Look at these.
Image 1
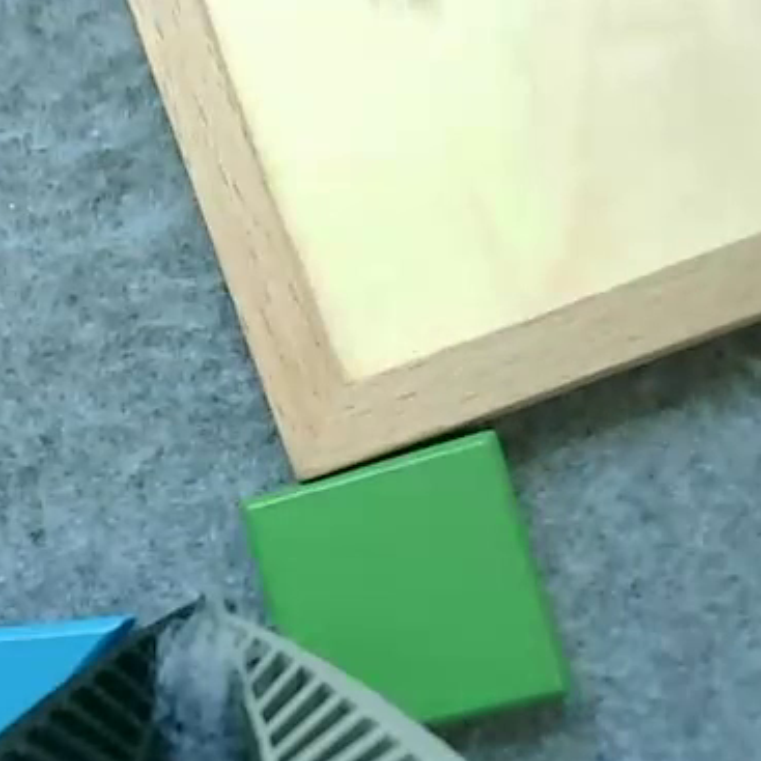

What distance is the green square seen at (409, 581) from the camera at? 12.0 cm
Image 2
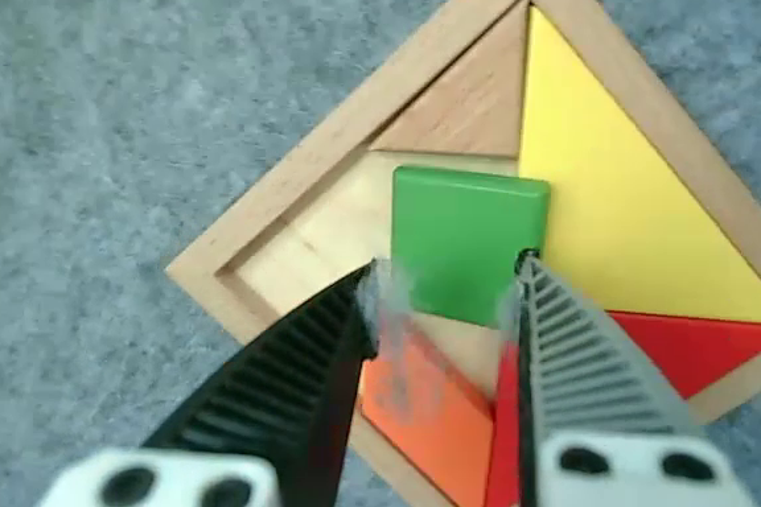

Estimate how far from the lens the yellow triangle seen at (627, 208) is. 13.6 cm
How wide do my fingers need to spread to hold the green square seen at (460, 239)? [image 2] 3.0 cm
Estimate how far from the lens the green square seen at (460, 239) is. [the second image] 13.8 cm
